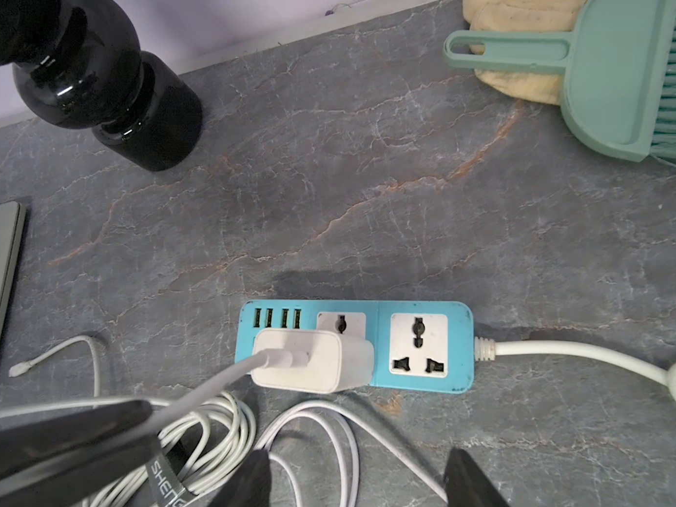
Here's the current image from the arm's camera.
Seen from the wrist camera, the power strip at 378,349 is offset from the fingertips by 1.5 cm right.
Seen from the wrist camera, the brush at 618,75 is offset from the fingertips by 16.1 cm right.
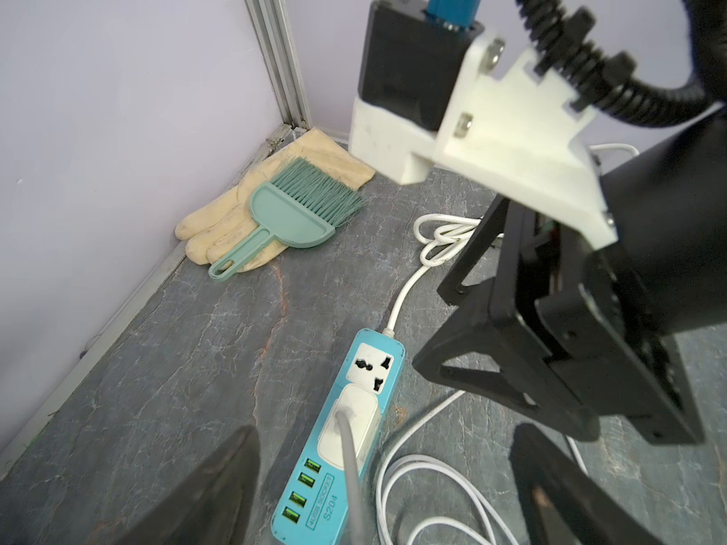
Seen from the wrist camera, the green hand brush at 300,206 is offset from the fingertips by 9.9 cm left.
Seen from the wrist camera, the cream glove at 232,221 is offset from the fingertips by 18.5 cm left.
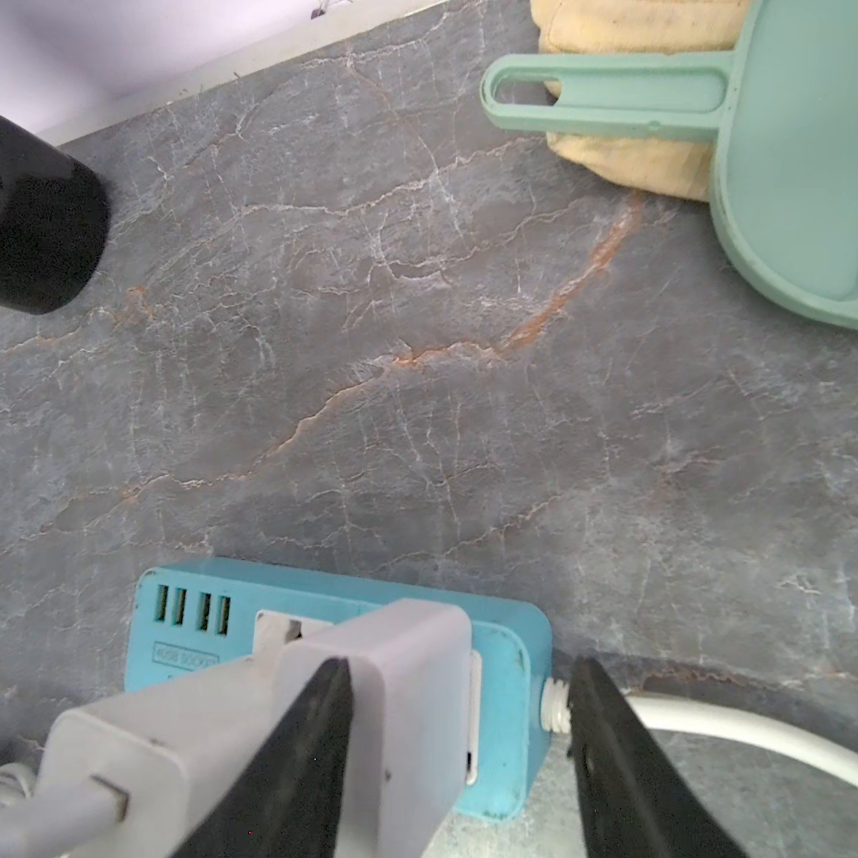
Seen from the wrist camera, the blue power strip at 329,588 is offset from the fingertips by 4.4 cm left.
Seen from the wrist camera, the laptop charger at 404,653 is offset from the fingertips by 1.0 cm left.
